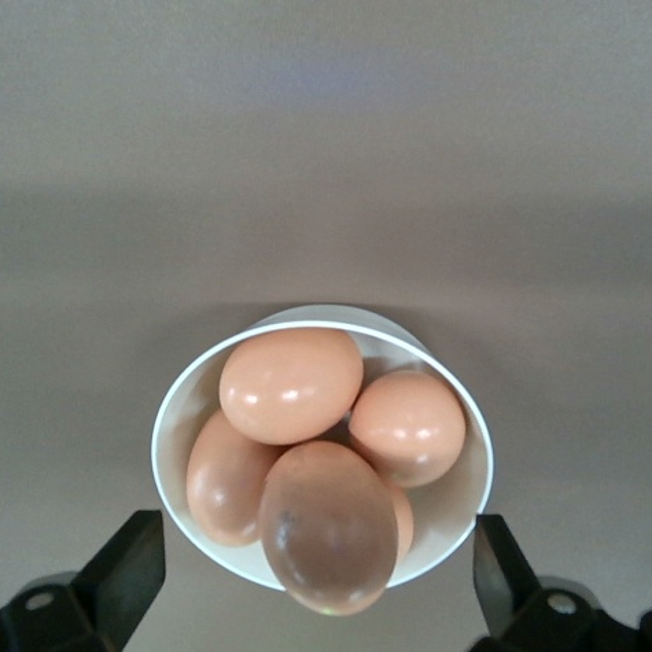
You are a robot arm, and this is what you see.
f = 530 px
<question>Imagine someone sliding the topmost egg @ <330, 525> over to the bowl @ <455, 515>. Right or left, in the image?</question>
<answer>right</answer>
<question>Is the gripper's fingertip position past the bowl @ <455, 515> after moving 0.013 metres forward? Yes or no?</question>
<answer>no</answer>
